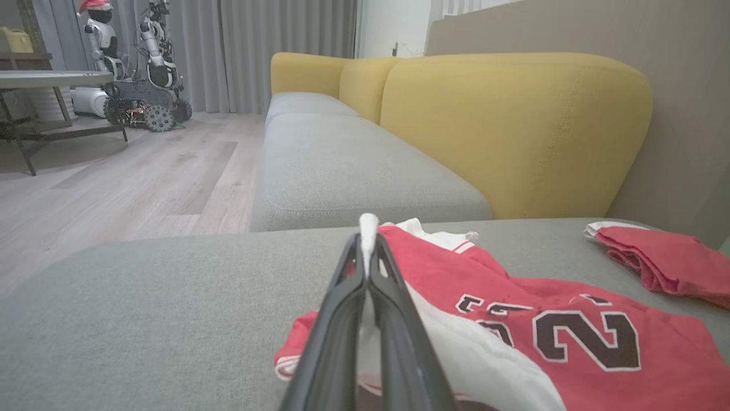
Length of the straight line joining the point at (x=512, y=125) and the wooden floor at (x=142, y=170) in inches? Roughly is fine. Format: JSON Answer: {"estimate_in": 69}
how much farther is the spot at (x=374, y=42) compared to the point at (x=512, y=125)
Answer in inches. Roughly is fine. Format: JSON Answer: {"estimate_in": 72}
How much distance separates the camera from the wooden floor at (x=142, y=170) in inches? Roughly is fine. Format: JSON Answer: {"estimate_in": 58}
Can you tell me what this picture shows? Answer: A gripper is holding white fabric above a red and white garment on a grey and yellow sofa, with robots standing in front of grey curtains in the background.
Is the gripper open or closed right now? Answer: It is closed, pinching a bit of white fabric.
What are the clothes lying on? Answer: A grey upholstered sofa seat
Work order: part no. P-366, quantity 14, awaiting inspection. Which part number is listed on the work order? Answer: P-366
